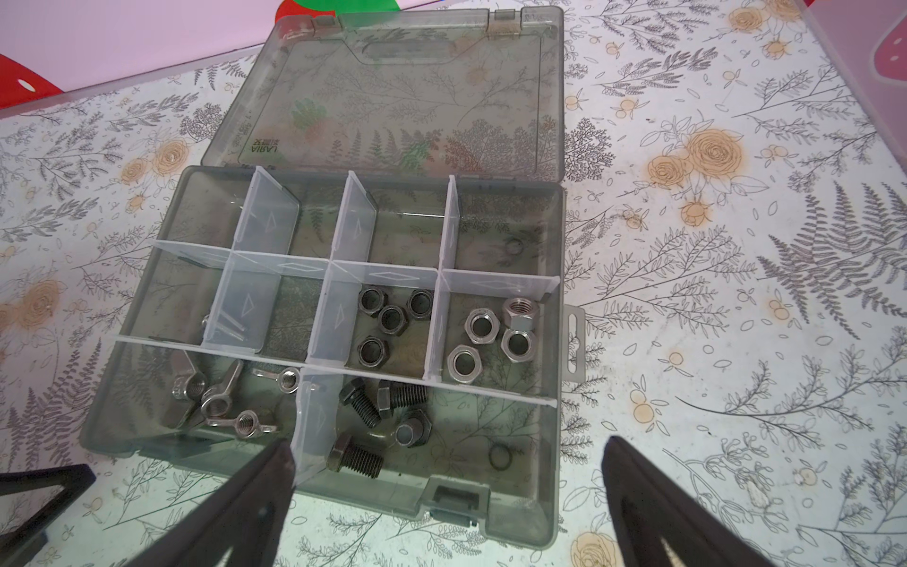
gripper aim correction toward the lid at column 423, row 93	1.1 inches to the left; 3.9 inches up.
